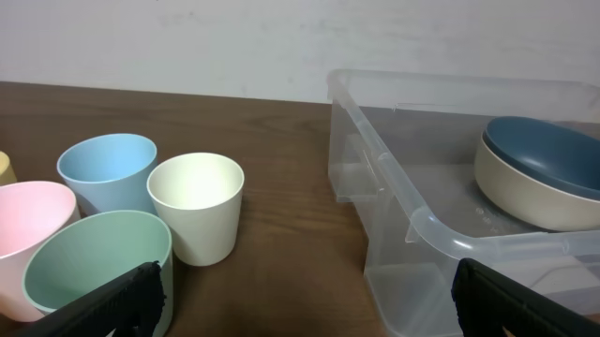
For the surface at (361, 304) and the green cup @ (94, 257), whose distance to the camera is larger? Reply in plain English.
It's the surface at (361, 304).

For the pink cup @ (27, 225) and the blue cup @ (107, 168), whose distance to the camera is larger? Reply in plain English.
It's the blue cup.

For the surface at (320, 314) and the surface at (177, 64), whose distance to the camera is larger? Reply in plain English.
It's the surface at (177, 64).

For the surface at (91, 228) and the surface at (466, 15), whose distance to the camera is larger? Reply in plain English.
It's the surface at (466, 15).

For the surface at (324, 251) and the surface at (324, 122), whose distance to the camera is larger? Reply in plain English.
It's the surface at (324, 122).

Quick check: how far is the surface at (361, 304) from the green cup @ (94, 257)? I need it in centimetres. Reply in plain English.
approx 21.5 cm

